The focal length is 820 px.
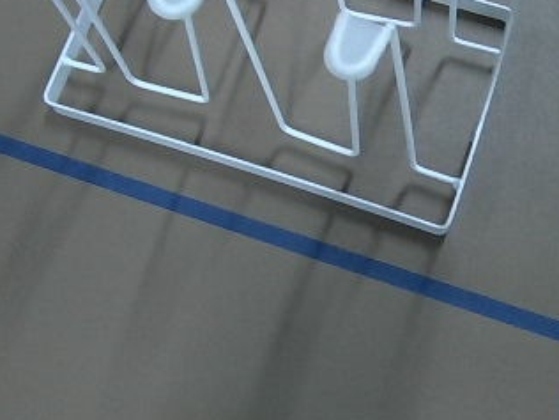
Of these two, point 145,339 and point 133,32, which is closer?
point 145,339

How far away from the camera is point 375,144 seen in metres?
0.439

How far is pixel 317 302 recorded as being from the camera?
42.4cm

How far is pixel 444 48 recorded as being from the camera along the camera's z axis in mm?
448

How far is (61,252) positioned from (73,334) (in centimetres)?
4.4

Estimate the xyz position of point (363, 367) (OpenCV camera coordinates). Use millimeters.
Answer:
(43, 80, 414)

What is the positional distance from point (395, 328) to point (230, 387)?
88mm

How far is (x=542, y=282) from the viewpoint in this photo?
412mm

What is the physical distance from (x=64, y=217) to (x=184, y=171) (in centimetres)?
6.7

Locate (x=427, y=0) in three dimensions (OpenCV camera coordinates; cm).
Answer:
(8.4, -11.9, 45.7)

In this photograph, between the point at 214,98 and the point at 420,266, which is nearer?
the point at 420,266

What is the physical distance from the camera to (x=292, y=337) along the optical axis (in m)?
0.422

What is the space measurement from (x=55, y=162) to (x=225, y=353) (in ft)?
0.461

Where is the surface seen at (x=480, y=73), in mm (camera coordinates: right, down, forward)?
(111, -76, 442)

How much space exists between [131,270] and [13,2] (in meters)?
0.174

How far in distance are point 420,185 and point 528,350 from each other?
102 millimetres

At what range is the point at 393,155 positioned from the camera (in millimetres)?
436

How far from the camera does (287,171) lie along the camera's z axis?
0.441m

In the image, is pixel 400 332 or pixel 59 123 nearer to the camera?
pixel 400 332

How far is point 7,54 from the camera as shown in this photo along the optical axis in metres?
0.480

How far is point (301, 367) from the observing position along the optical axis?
41.8cm
